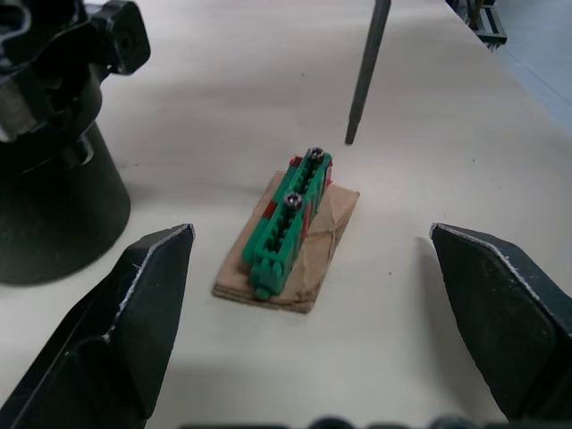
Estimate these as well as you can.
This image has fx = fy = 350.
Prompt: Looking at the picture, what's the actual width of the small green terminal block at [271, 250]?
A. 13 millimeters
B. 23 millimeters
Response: A

